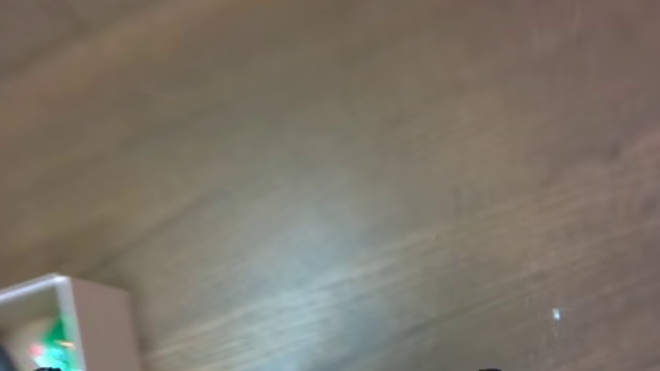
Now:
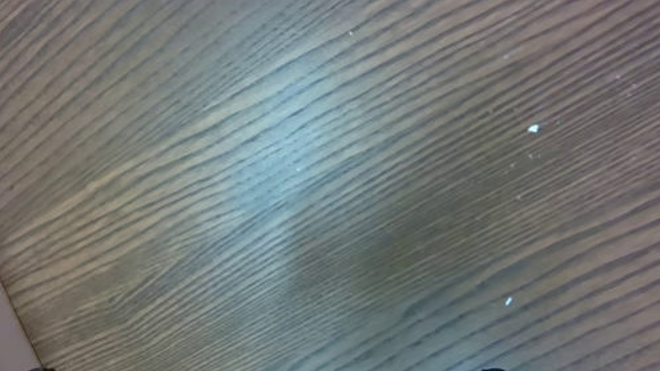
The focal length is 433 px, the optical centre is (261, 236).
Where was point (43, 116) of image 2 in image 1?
[210, 259]
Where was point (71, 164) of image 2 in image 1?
[223, 295]
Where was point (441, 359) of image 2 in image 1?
out of view
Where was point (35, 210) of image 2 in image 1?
[188, 324]
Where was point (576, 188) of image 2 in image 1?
[589, 360]
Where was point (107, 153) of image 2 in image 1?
[252, 291]
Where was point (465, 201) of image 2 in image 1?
[511, 359]
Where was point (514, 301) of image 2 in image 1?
out of view
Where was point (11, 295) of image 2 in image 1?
out of view
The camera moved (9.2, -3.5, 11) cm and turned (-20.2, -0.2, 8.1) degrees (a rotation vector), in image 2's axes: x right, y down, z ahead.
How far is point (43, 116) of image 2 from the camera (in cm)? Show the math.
Match in image 1: (210, 259)
Lens distortion: small
Corrected for the turn = (210, 259) rotated by (20.2, 0.2, -8.1) degrees = (202, 110)
Parallax in x = 202 − 43 = 159 px
Pixels from centre = 202 − 261 = -59 px
Depth = (focal length × move right − pixels from centre × move ahead) ÷ parallax = (433 × 9.2 − (-59) × 11) ÷ 159 = (3983.6 − (-649)) ÷ 159 = 4632.6 ÷ 159 = 29.1 cm
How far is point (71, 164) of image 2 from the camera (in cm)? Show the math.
Match in image 1: (223, 295)
Lens distortion: small
Corrected for the turn = (223, 295) rotated by (20.2, 0.2, -8.1) degrees = (222, 146)
Parallax in x = 222 − 71 = 151 px
Pixels from centre = 222 − 261 = -39 px
Depth = (focal length × move right − pixels from centre × move ahead) ÷ parallax = (433 × 9.2 − (-39) × 11) ÷ 151 = (3983.6 − (-429)) ÷ 151 = 4412.6 ÷ 151 = 29.2 cm
